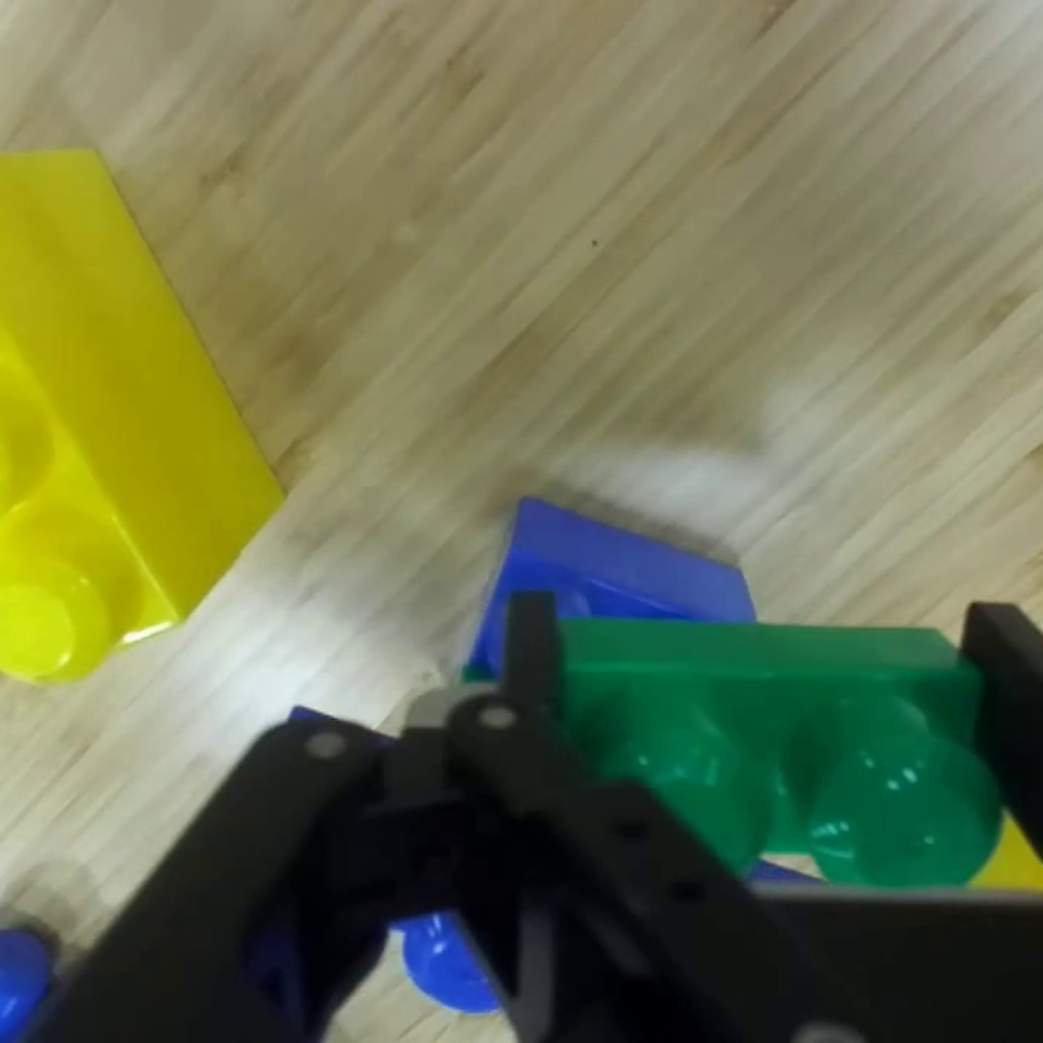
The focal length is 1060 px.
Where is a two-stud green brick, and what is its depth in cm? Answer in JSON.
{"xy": [790, 729], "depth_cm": 14.5}
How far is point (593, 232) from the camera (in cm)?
25.0
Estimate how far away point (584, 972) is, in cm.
10.3
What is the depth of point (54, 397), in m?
0.20
